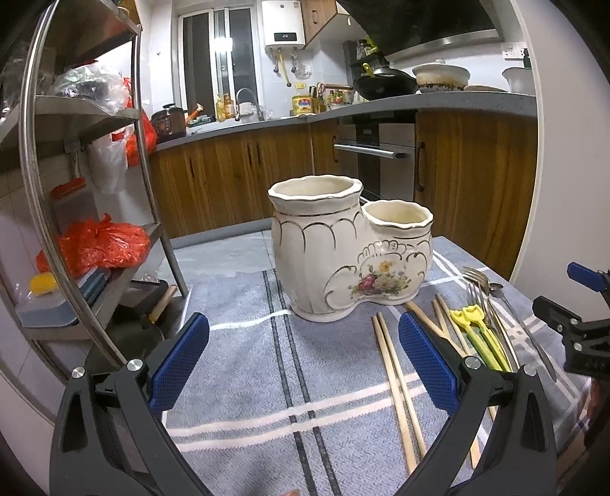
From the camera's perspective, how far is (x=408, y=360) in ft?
0.581

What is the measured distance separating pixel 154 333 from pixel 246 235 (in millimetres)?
1164

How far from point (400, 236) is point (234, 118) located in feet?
6.441

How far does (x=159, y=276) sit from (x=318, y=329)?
1.411m

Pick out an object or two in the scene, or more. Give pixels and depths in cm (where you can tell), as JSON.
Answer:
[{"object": "grey counter", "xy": [458, 100], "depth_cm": 35.2}, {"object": "grey cloth", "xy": [236, 365], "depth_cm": 19.0}, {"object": "white pot", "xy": [441, 77], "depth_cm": 55.5}, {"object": "window", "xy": [217, 58]}, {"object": "built-in oven", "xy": [376, 153], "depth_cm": 73.3}, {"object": "steel shelf rack", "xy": [140, 126], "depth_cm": 57.9}]

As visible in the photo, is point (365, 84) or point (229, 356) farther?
point (365, 84)

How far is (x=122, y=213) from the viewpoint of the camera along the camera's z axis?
3.125ft

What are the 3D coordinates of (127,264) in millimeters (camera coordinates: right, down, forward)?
(-423, 34, 455)

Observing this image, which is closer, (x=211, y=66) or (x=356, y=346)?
(x=356, y=346)

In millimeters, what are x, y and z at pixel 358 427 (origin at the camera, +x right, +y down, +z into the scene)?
(41, 128, 131)

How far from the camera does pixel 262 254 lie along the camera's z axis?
4.690 feet

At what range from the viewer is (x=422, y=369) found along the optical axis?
8.1 centimetres

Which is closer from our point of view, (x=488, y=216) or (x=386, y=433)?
(x=386, y=433)

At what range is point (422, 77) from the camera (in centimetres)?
61.9

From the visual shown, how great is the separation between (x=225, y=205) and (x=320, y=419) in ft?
5.172

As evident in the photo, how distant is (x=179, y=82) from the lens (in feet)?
5.027

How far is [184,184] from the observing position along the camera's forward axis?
1.402m

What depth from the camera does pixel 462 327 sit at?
194 millimetres
